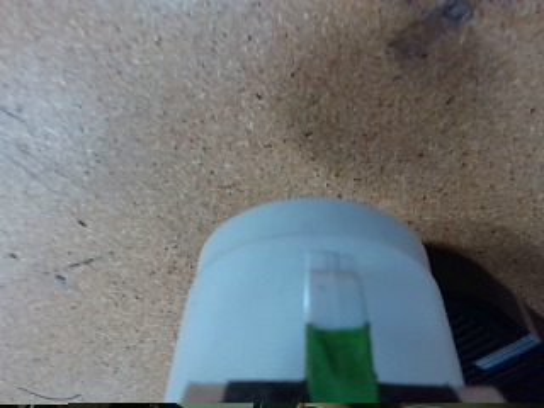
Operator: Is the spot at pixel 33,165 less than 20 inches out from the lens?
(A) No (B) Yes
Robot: B
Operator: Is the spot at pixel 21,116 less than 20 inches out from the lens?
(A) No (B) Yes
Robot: B
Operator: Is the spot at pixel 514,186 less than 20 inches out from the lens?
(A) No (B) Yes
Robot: B
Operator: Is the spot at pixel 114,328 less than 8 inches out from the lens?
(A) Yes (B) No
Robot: B
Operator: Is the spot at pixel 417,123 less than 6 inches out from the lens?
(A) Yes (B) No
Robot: B
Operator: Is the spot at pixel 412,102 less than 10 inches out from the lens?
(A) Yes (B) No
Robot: A
